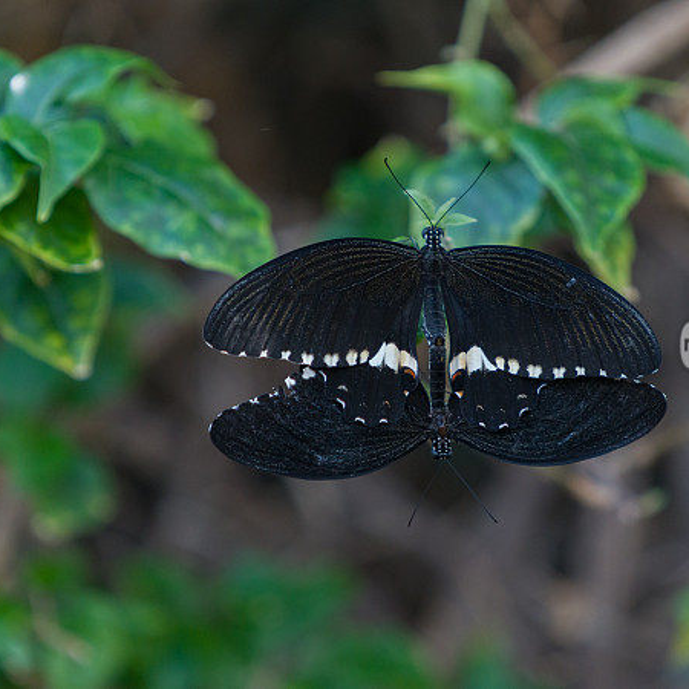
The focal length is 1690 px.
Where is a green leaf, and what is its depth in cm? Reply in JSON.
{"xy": [181, 207], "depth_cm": 34.8}
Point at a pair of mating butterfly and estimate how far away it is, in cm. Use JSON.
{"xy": [480, 363], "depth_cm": 32.9}
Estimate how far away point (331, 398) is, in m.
0.324
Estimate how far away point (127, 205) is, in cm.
34.5
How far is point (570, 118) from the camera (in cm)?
37.1
